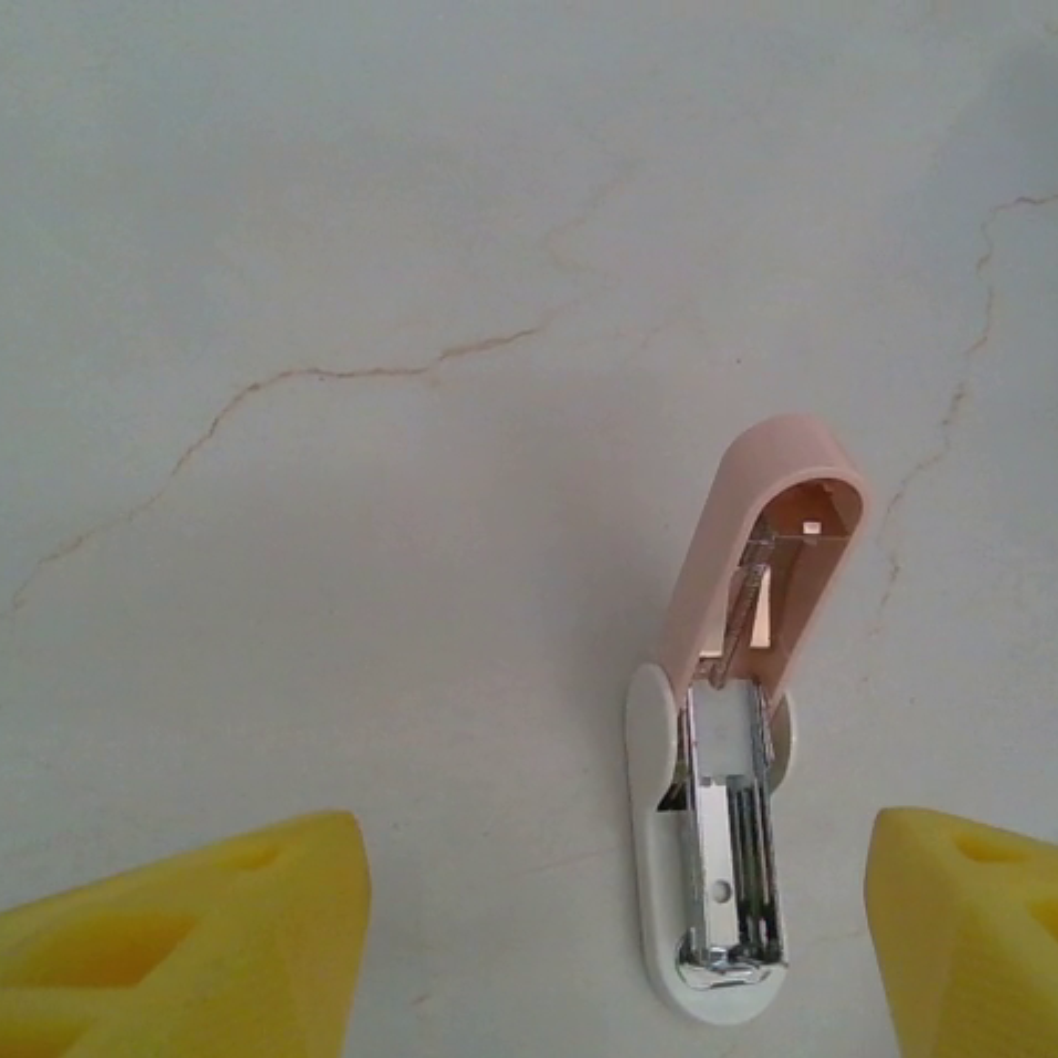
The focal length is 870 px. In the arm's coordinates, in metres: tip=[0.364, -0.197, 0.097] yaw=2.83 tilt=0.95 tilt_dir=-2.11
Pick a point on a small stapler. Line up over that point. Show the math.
Small stapler: at (707, 707)
Where the gripper would land: (492, 901)
Gap right in the picture: about 0.035 m
Gap up in the picture: about 0.033 m
Picture right, in the arm's axes = (cos(yaw), sin(yaw)) = (cos(2.83), sin(2.83)) = (-0.952, 0.307)
Picture up, in the arm's axes = (-sin(yaw), cos(yaw)) = (-0.307, -0.952)
Move = gap right * picture right + gap up * picture up = 0.035 * (-0.952, 0.307) + 0.033 * (-0.307, -0.952) = (-0.043, -0.021) m
New position = tip + move = (0.364, -0.197) + (-0.043, -0.021) = (0.321, -0.218) m
Distance to move = sqrt((-0.043)^2 + (-0.021)^2) = 0.048 m
Lined up already (within 0.02 m)? 0.048 >= 0.02, so no
